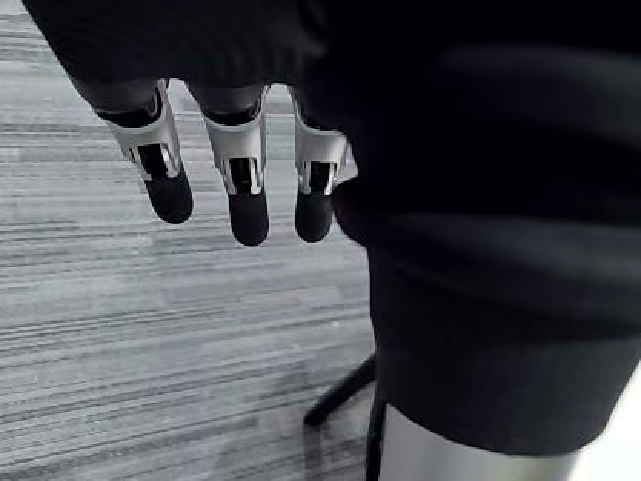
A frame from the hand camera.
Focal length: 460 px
Prompt: Point (472, 305) and point (248, 76): which one is nearer to the camera?
Response: point (472, 305)

Prompt: Point (9, 423) and point (251, 54): which one is nearer to the camera?
Response: point (251, 54)

Prompt: Point (85, 154) and point (139, 36): which one is nearer to the camera?
Response: point (139, 36)

Prompt: Please report the distance between the lens and point (425, 475).
Response: around 2.7 inches

